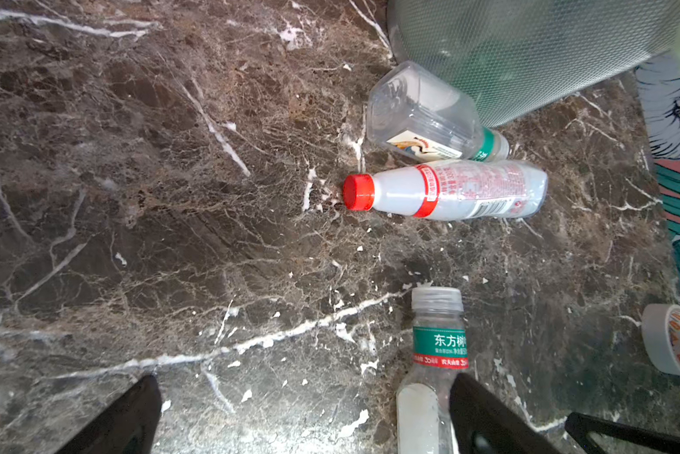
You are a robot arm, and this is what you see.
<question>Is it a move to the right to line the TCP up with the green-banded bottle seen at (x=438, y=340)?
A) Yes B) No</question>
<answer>A)</answer>
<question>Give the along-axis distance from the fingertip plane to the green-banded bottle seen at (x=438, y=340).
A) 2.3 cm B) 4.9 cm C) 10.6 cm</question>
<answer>C)</answer>
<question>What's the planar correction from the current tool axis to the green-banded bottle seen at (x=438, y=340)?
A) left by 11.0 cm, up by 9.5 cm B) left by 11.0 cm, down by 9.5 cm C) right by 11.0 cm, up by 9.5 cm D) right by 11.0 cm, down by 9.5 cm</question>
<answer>D)</answer>
